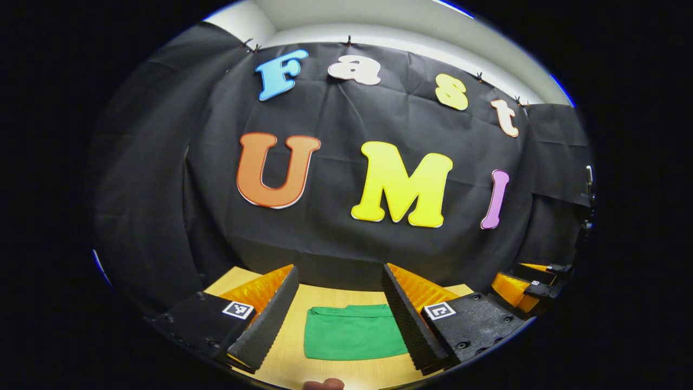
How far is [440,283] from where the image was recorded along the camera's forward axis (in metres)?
0.576

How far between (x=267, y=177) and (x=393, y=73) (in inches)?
27.61

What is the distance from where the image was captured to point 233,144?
1.766 ft

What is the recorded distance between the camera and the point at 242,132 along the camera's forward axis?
21.43 inches

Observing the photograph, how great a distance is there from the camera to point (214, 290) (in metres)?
0.377

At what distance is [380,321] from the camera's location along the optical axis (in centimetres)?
40.0

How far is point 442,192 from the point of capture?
0.545 metres

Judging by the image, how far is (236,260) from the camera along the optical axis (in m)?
0.564

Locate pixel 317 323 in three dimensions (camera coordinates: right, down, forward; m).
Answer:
(-0.081, 0.416, 0.378)

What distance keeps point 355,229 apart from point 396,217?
14.5 centimetres

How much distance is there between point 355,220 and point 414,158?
0.316 m

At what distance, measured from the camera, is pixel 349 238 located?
0.554 metres

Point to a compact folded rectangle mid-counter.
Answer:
(335,374)

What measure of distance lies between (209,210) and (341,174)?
1.747 ft

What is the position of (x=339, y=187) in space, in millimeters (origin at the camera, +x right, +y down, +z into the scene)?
(-20, -39, 559)
